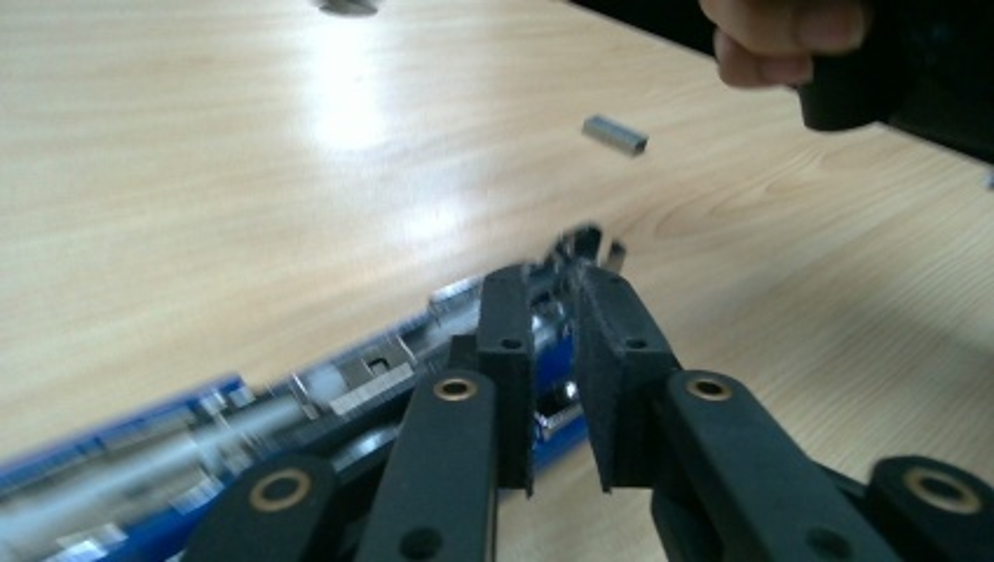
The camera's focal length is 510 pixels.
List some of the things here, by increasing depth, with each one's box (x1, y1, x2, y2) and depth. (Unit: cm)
1. round metal object: [903, 466, 982, 515], 6.4 cm
2. round metal object: [249, 468, 312, 513], 6.8 cm
3. round metal object: [434, 377, 478, 400], 8.4 cm
4. round metal object: [687, 377, 731, 400], 8.5 cm
5. small metal block: [581, 115, 649, 157], 27.9 cm

